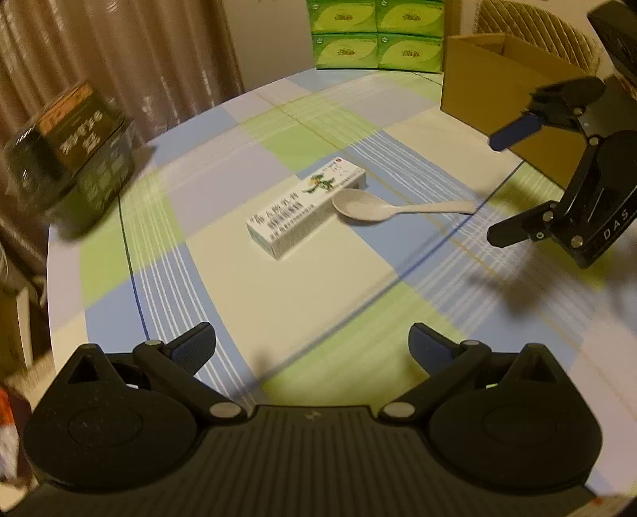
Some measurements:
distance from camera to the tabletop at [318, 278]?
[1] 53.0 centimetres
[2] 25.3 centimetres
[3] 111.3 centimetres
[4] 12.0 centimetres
[2] 25.3 centimetres
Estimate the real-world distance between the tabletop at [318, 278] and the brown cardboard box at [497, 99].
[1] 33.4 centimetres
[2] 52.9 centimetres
[1] 33.4 centimetres
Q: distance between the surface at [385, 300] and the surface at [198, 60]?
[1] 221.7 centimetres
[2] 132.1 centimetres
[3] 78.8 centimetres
[2] 132.1 centimetres
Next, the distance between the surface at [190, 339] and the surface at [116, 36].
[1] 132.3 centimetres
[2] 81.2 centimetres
[1] 132.3 centimetres
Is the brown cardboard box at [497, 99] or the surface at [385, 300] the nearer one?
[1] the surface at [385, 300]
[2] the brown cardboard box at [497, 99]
[1] the surface at [385, 300]
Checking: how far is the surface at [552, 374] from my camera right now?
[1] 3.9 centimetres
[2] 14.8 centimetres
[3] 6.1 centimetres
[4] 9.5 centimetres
[3] 6.1 centimetres
